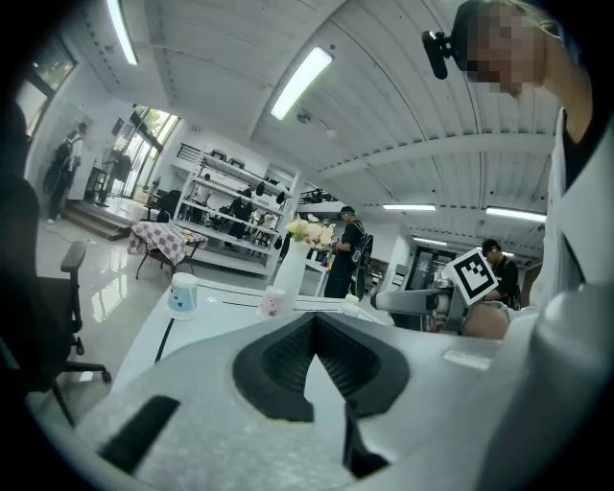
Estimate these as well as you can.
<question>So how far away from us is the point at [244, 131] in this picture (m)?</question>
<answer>2.55 m</answer>
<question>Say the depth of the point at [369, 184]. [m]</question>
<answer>3.36 m</answer>
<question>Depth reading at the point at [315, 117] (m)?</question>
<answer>1.86 m</answer>
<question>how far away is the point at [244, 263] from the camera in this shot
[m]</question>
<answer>2.92 m</answer>
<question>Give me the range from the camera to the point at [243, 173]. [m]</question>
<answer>2.39 m</answer>
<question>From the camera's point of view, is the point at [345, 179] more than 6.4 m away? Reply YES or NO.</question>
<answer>NO</answer>
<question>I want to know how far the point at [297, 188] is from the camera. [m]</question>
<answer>3.42 m</answer>
